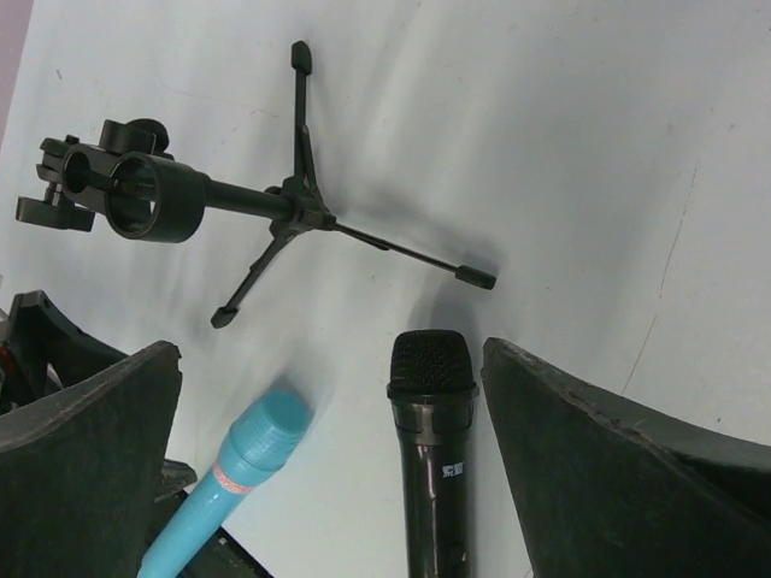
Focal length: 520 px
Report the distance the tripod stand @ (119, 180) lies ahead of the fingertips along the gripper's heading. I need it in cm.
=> It's 5.7 centimeters.
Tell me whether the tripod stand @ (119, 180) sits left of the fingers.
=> Yes.
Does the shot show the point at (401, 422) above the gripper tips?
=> No.
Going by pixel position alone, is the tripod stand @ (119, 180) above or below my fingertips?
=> The tripod stand @ (119, 180) appears above the fingertips in the image.
